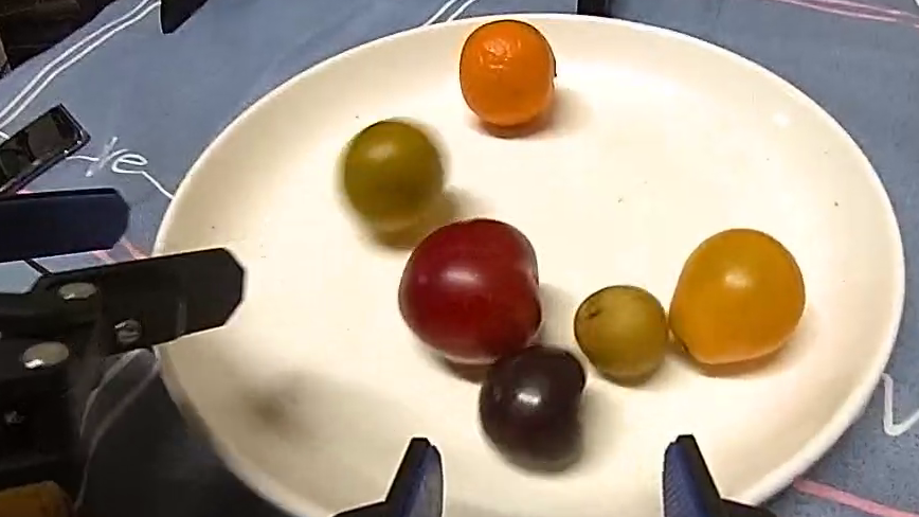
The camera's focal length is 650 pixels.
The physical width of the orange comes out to 4 cm.
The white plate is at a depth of 27 cm.
